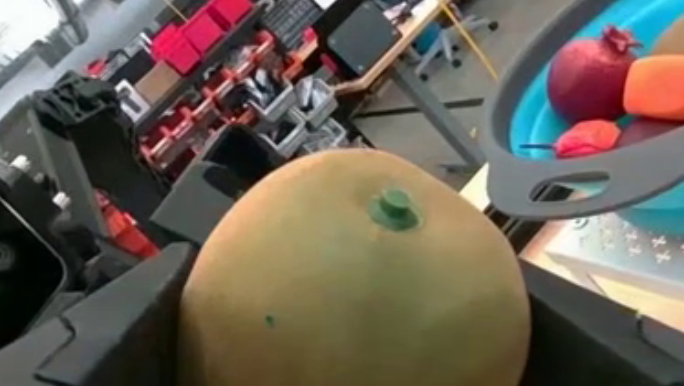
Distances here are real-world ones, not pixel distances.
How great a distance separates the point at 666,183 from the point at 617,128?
11.6 centimetres

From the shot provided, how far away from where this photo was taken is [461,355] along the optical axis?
76mm

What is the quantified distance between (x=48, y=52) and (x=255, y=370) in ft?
16.823

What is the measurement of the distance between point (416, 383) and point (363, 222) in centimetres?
2.1

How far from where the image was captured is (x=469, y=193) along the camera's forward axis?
76.0 centimetres

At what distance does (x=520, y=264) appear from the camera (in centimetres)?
9.6

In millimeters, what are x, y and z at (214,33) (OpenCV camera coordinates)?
(-457, -571, 2051)

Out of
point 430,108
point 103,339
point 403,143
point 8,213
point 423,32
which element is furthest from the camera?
point 423,32

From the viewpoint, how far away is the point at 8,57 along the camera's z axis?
4300 mm

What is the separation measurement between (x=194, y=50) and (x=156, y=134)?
33.9 centimetres

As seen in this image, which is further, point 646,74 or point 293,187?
point 646,74

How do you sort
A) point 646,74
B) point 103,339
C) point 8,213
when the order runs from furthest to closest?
point 646,74, point 8,213, point 103,339

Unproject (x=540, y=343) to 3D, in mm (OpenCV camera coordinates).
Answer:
(26, 20, 83)

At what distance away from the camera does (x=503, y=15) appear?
157.00 inches

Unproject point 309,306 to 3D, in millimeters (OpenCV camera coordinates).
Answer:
(-4, 14, 74)

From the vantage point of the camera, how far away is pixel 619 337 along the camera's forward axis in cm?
7.3

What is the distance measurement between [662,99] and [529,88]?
0.081 meters

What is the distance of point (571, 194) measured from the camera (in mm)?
241

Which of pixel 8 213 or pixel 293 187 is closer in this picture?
pixel 293 187

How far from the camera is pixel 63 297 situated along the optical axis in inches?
6.62

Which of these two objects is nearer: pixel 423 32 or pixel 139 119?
pixel 139 119

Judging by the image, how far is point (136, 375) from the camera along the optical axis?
0.072 meters
